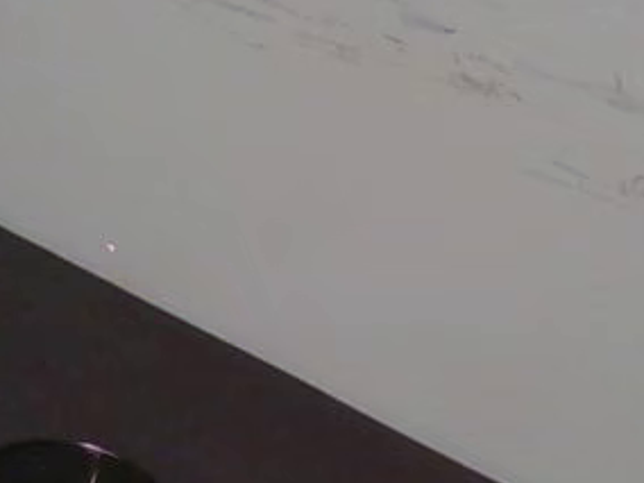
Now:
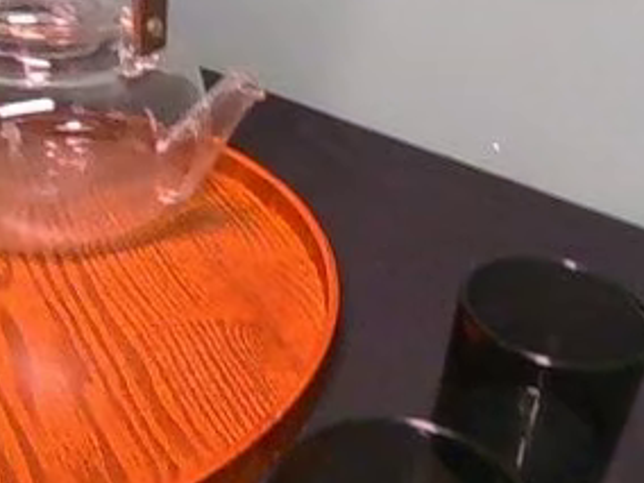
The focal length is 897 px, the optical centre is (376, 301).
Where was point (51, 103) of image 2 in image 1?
out of view
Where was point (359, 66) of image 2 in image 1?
out of view
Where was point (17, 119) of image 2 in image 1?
out of view
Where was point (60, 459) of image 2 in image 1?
out of view
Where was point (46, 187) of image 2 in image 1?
out of view
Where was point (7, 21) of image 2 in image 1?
out of view
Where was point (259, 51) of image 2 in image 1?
out of view
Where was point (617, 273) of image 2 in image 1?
[213, 417]
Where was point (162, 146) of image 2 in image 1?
out of view
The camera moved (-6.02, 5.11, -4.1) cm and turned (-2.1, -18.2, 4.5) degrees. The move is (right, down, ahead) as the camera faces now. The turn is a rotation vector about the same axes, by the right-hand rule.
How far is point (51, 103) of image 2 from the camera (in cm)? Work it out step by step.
Match in image 1: out of view, so can't triangulate
Depth by eye: about 35.2 cm
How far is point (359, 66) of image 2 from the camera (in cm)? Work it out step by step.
Match in image 1: out of view, so can't triangulate
Depth by eye: about 55.9 cm
